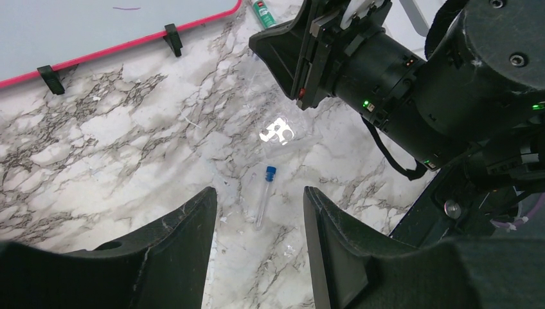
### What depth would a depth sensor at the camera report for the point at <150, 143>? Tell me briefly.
The distance between the lens and the point at <150, 143> is 35.2 cm.

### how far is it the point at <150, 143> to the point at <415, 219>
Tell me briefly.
The distance from the point at <150, 143> to the point at <415, 219> is 39.3 cm.

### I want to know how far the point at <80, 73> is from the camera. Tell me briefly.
Measured from the camera, the point at <80, 73> is 35.4 cm away.

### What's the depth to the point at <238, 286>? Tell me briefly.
The point at <238, 286> sits 33.4 cm from the camera.

